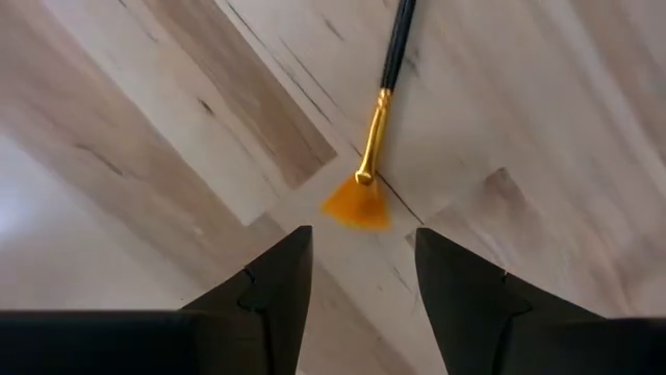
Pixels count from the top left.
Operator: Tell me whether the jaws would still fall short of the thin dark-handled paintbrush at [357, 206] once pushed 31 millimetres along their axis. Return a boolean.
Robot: false
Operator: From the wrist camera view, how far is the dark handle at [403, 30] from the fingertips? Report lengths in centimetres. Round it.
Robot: about 7 centimetres
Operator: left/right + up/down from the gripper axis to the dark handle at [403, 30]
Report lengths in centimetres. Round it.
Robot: right 1 centimetre, up 7 centimetres
